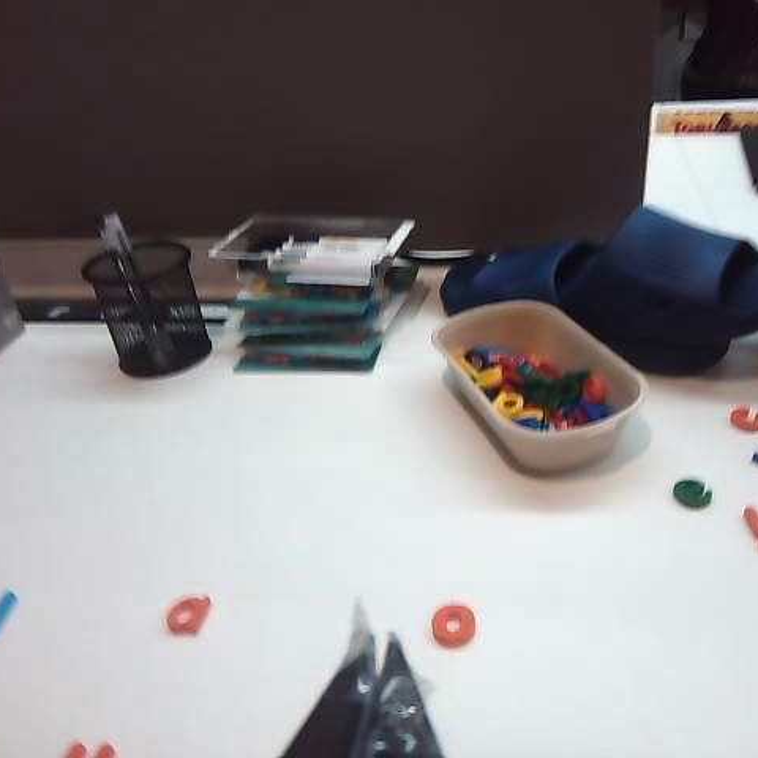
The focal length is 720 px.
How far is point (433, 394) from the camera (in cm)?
59.8
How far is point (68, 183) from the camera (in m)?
0.801
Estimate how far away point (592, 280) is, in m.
0.586
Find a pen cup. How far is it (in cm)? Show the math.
Pixel: (149, 307)
Opposite edges: (134, 255), (161, 375)
Size in the image = √((161 − 134)² + (375 − 255)²) = 123 px
Physical size ≈ 11.1 cm
Distance = focal length × physical size / size in the image = 720 × 11.1 / 123 = 65.0 cm
